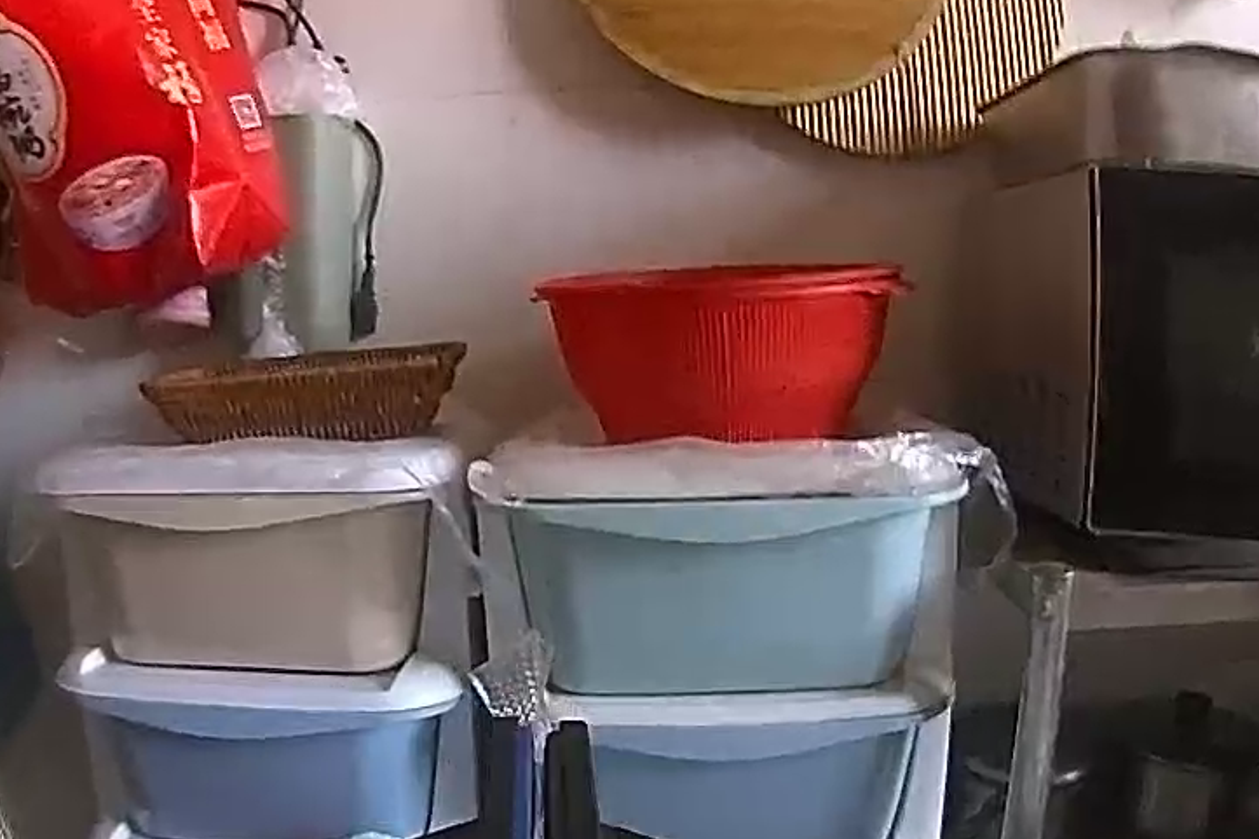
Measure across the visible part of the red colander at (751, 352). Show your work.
Actual size ≈ 24.0 cm
Endpoints: (562, 360), (881, 348)
Apparent size = √((881 − 562)² + (360 − 348)²) = 319 px
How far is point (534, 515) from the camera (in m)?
0.709
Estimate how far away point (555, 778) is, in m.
0.109
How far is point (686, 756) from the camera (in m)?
0.734
